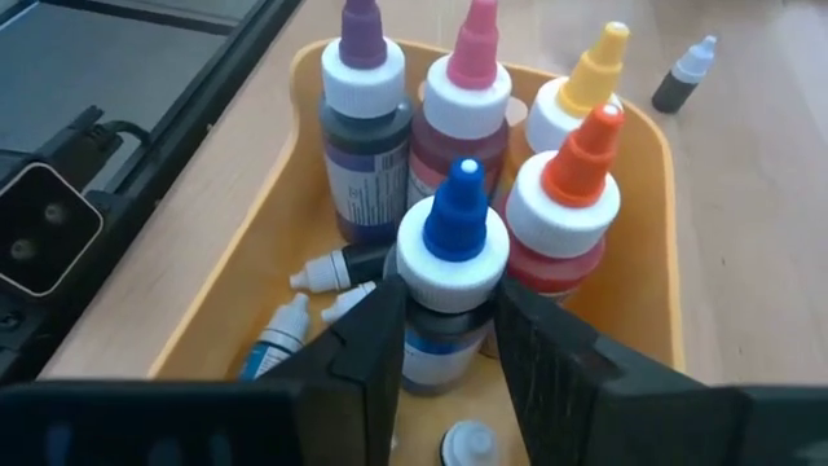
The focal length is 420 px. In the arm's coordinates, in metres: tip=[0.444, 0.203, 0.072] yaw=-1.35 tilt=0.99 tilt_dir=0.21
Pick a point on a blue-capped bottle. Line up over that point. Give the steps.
Blue-capped bottle: pixel (446, 266)
Where the gripper would land: (456, 304)
Gap right in the picture ≈ -0.004 m
Gap up in the picture ≈ 0.001 m
Picture right, in the arm's axes = (cos(yaw), sin(yaw)) = (cos(-1.35), sin(-1.35)) = (0.219, -0.976)
Picture up, in the arm's axes = (-sin(yaw), cos(yaw)) = (0.976, 0.219)
Move = gap right × picture right + gap up × picture up = -0.004 × (0.219, -0.976) + 0.001 × (0.976, 0.219) = (0.000, 0.004) m
Goal = tip + move = (0.444, 0.203) + (0.000, 0.004) = (0.444, 0.207) m
Length of the move = √(0.000² + 0.004²) = 0.004 m
Lined up to begin with (within 0.02 m)? 0.004 < 0.02, so yes
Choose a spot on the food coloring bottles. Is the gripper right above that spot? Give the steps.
Food coloring bottles: pixel (479, 143)
Where the gripper would land: (456, 304)
Gap right in the picture ≈ 0.009 m
Gap up in the picture ≈ 0.052 m
Picture right, in the arm's axes = (cos(yaw), sin(yaw)) = (cos(-1.35), sin(-1.35)) = (0.219, -0.976)
Picture up, in the arm's axes = (-sin(yaw), cos(yaw)) = (0.976, 0.219)
Move = gap right × picture right + gap up × picture up = 0.009 × (0.219, -0.976) + 0.052 × (0.976, 0.219) = (0.053, 0.003) m
Goal = tip + move = (0.444, 0.203) + (0.053, 0.003) = (0.497, 0.206) m
Length of the move = √(0.053² + 0.003²) = 0.053 m
Lined up (within 0.02 m)? 0.053 ≥ 0.02, so no
